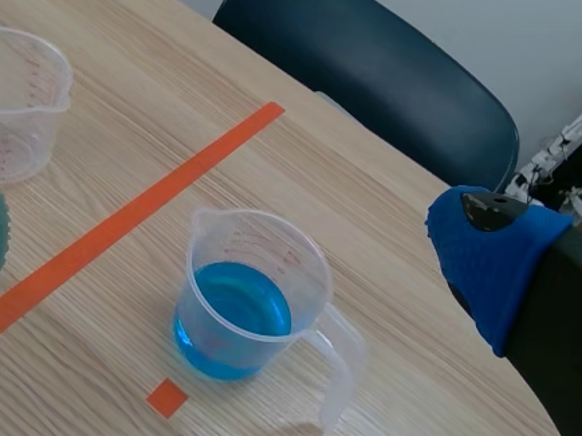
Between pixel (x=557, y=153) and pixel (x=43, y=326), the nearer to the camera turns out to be pixel (x=43, y=326).
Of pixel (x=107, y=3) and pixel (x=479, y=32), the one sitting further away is pixel (x=479, y=32).
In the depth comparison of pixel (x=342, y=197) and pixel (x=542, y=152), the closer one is pixel (x=342, y=197).
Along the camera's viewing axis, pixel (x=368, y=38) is 0.670 metres out.
